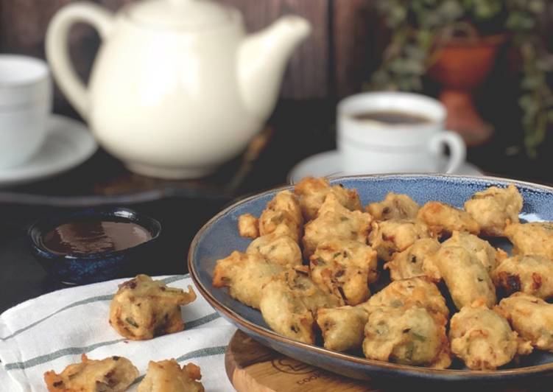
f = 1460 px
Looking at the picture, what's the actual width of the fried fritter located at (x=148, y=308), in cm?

5.0cm wide.

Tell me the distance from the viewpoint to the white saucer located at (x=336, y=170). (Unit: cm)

118.6cm, roughly.

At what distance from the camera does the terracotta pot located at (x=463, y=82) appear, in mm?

I'd say 1279mm.

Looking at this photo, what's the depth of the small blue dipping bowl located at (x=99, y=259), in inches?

Around 35.2in.

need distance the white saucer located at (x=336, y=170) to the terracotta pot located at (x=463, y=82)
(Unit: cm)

Close to 16.8cm.

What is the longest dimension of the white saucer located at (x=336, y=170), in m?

0.154m or so.

